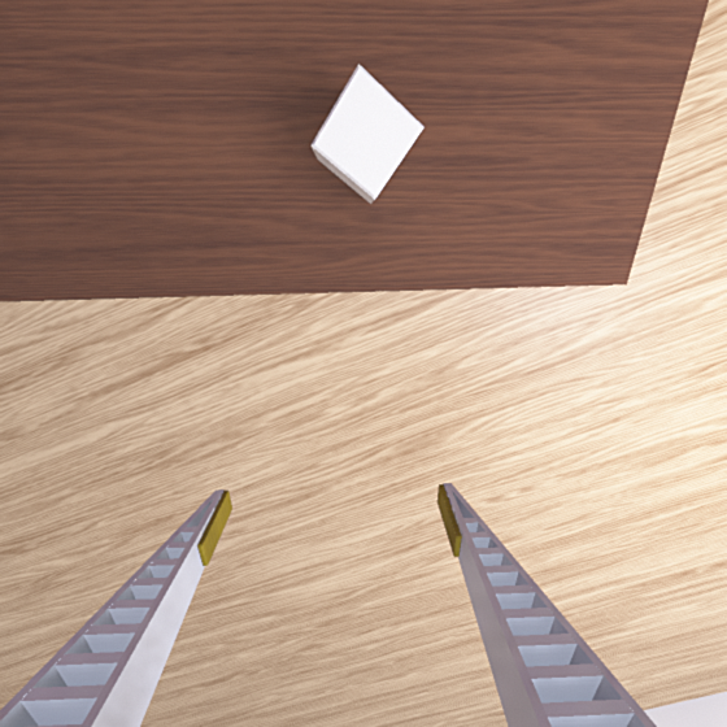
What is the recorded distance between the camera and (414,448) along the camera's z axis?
294 mm

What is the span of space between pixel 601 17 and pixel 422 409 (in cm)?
26.5

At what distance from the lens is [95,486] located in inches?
11.72

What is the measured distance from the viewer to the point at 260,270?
0.752ft

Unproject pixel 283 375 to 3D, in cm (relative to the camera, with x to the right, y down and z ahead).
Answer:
(-6.4, 1.0, 26.2)

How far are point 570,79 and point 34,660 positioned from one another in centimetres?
77.0

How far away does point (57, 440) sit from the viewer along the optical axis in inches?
10.93

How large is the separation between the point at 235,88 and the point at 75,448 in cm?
30.4

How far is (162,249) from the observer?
22.2 centimetres

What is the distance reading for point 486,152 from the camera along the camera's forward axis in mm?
206

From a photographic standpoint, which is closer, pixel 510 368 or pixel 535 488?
pixel 510 368

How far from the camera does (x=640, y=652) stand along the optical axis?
0.437 metres

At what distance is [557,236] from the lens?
22.7cm

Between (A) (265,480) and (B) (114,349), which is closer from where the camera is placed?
(B) (114,349)

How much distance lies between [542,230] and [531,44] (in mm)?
102

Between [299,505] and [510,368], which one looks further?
[299,505]

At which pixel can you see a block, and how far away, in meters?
[365, 135], 0.166 meters

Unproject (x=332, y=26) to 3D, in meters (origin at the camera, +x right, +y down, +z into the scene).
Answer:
(-0.017, -0.186, 0.180)
